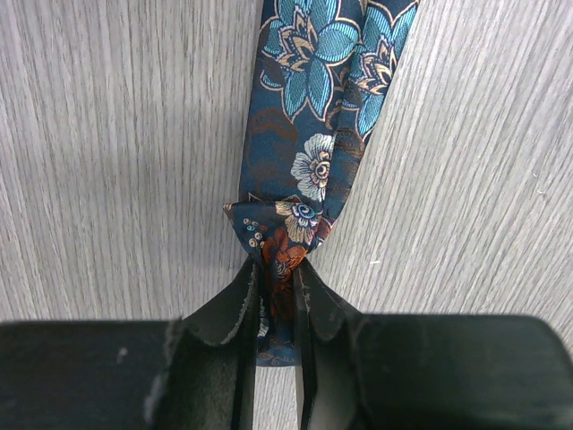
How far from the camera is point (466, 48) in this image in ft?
0.38

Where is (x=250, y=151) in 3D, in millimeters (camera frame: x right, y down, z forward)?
(-13, -23, 125)

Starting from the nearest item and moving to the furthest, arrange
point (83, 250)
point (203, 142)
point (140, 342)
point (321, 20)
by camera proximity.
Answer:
point (140, 342)
point (321, 20)
point (203, 142)
point (83, 250)

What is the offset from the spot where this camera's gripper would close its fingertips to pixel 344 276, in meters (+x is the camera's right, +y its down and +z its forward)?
(0.029, 0.008, 0.008)

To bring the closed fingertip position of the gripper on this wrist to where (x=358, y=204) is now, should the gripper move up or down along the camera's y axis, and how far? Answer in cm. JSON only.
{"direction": "up", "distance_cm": 2.3}

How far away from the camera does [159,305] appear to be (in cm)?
16.6

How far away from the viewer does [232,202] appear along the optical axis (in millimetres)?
141

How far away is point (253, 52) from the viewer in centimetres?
11.6

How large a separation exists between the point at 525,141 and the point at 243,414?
0.431ft

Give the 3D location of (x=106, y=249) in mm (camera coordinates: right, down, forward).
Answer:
(-79, 14, 152)

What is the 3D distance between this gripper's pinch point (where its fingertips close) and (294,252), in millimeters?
27

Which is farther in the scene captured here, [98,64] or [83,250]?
[83,250]

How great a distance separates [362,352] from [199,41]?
0.370 ft

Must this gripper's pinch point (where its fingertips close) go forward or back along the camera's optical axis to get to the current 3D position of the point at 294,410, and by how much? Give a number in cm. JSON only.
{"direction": "forward", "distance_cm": 5.0}

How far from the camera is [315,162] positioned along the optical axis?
12.1cm

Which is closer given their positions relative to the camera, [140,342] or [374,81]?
[140,342]

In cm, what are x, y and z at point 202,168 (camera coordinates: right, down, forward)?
(-3.2, -1.8, 13.5)

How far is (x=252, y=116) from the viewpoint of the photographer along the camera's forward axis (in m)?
0.12

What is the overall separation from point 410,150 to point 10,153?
0.498 feet

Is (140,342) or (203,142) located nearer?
(140,342)

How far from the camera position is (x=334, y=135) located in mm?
119

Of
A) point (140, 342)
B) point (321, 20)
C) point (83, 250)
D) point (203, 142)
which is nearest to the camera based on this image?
point (140, 342)

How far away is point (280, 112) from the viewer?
11.8cm

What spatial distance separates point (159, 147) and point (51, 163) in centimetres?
4.4

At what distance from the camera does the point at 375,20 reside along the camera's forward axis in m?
0.11

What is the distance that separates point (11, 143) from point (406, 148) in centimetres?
14.8

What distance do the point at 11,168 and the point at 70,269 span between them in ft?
0.16
